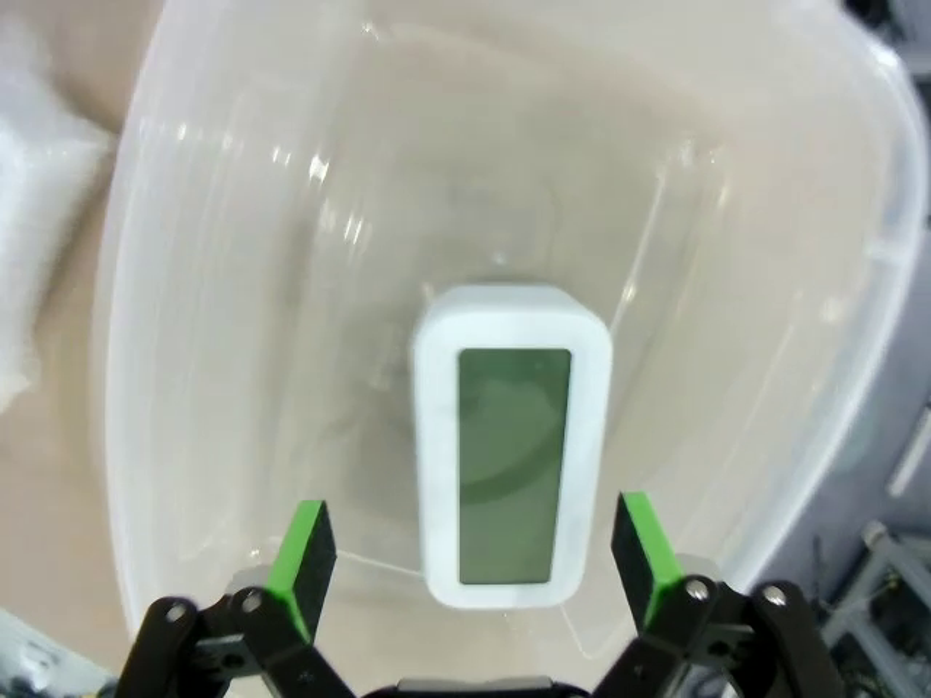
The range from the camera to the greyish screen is twenty centimetres.
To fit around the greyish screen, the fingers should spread four centimetres.
